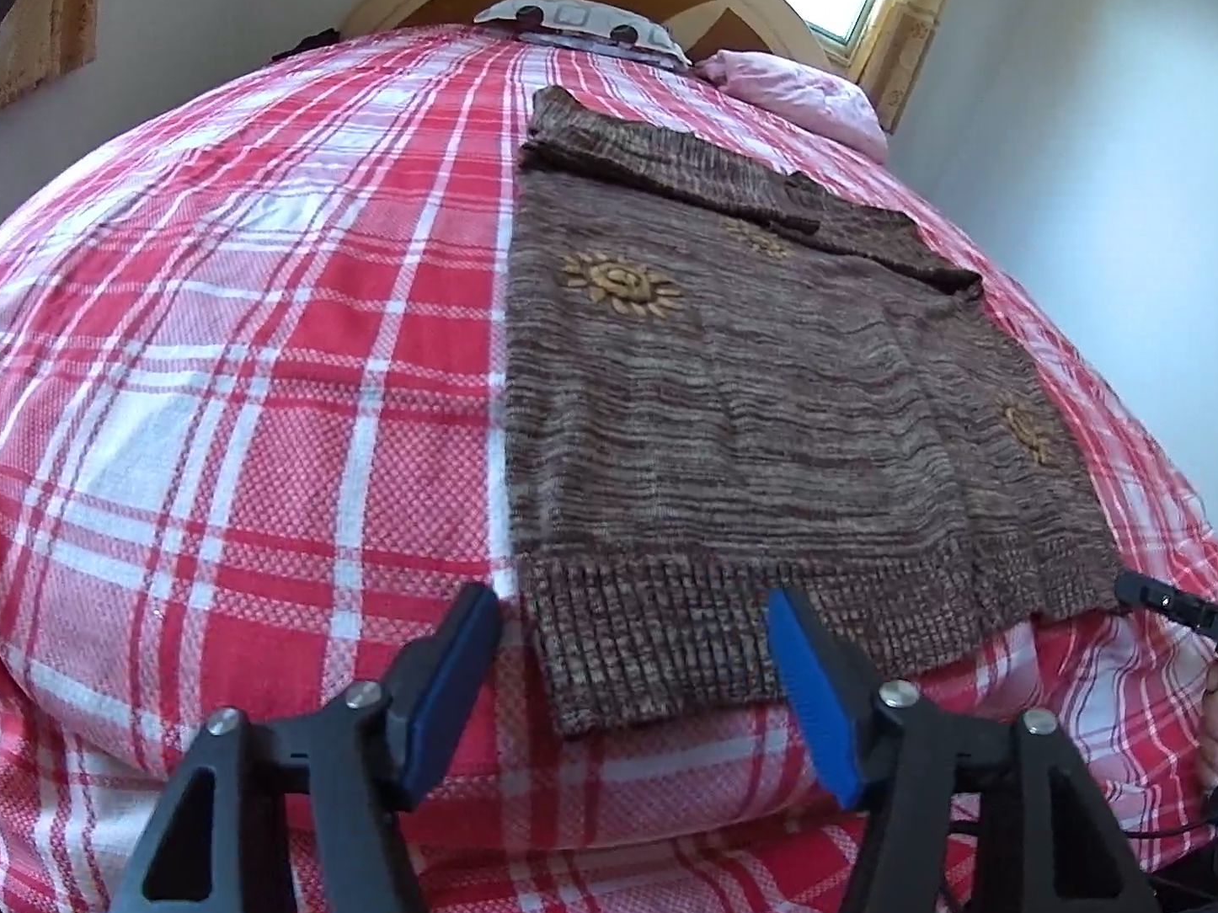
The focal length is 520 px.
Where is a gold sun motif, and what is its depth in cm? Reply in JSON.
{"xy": [636, 291], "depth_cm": 21.6}
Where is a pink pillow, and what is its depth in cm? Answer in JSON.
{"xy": [827, 105], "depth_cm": 121.1}
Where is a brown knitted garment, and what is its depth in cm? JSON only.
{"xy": [757, 391], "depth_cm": 19.3}
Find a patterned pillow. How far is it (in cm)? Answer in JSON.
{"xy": [627, 29], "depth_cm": 110.7}
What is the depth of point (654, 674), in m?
0.111
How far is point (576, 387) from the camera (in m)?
0.164
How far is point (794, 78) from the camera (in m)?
1.190
